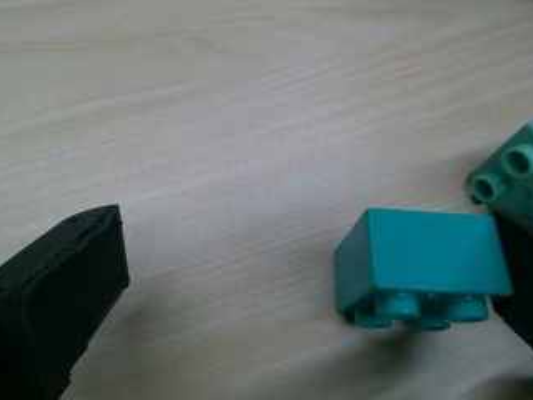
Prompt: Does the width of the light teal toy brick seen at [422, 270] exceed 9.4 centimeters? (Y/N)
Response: N

